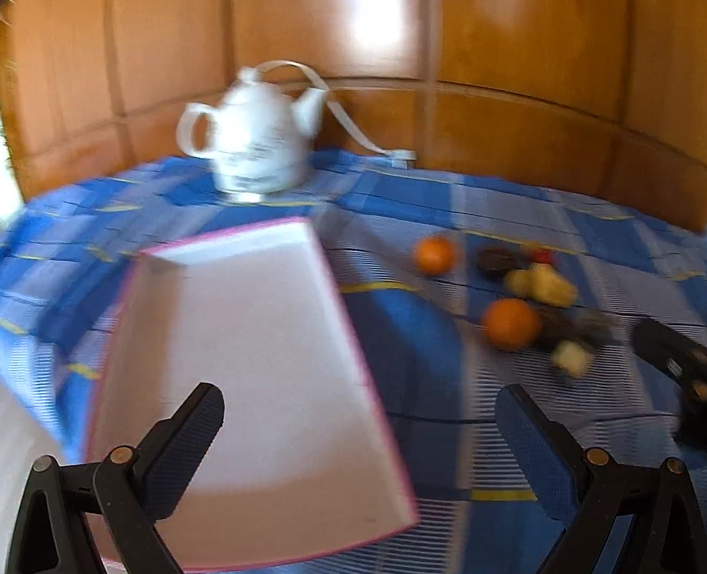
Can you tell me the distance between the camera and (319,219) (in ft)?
1.23

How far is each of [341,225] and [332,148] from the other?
310 mm

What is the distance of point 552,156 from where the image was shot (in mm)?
498

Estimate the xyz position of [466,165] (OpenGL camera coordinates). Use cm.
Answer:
(21.2, 23.0, -56.0)

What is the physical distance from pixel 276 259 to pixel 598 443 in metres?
0.32

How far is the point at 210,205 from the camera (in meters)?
0.45

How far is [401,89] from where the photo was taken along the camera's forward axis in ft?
1.64

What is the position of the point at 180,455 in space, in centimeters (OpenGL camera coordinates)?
(-4.8, -4.6, -7.2)

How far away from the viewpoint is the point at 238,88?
1.313ft

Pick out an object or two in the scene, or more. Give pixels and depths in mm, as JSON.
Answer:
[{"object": "pink-rimmed white tray", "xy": [254, 371], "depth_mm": 223}]

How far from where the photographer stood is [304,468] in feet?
0.55

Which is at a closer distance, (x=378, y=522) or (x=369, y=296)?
(x=378, y=522)

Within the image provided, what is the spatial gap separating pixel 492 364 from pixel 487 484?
8.9 centimetres

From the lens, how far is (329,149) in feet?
1.97

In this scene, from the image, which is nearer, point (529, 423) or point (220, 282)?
point (529, 423)

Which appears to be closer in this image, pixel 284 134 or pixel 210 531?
pixel 210 531

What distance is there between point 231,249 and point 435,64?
45.6cm

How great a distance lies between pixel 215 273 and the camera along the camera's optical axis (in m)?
0.32
